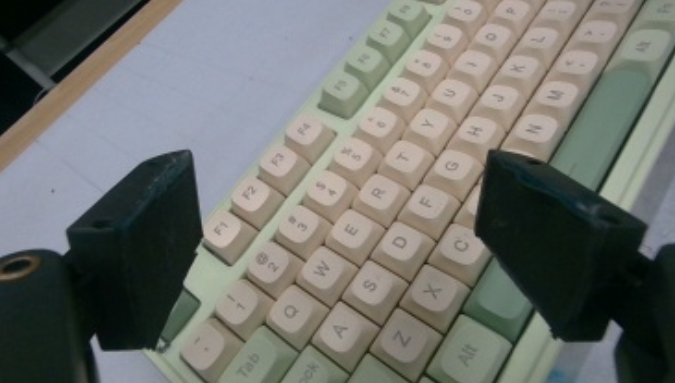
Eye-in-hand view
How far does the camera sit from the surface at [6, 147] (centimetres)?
approx. 35.5 cm
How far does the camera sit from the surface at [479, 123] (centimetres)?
approx. 16.6 cm
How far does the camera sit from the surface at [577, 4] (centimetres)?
approx. 18.7 cm
